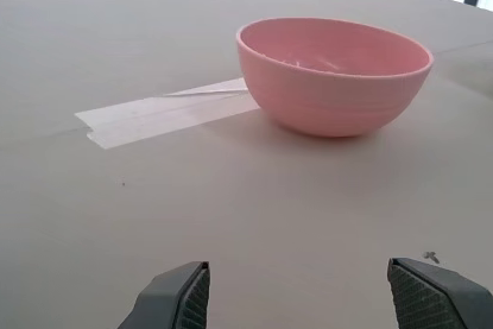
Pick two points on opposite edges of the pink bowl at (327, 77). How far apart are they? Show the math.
True span ≈ 12.0 cm
Opposite edges: (242, 70), (421, 85)
Span in pixels = √((421 − 242)² + (85 − 70)²) = 180 px
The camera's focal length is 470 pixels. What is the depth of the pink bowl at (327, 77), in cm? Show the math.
Distance = focal length × true span / span in pixels = 470 × 12.0 / 180 = 31.3 cm
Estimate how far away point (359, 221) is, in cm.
26.2
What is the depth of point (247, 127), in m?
0.350
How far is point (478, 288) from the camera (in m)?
0.078
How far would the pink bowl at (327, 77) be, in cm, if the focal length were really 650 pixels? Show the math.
Distance = focal length × true span / span in pixels = 650 × 12.0 / 180 = 43.3 cm
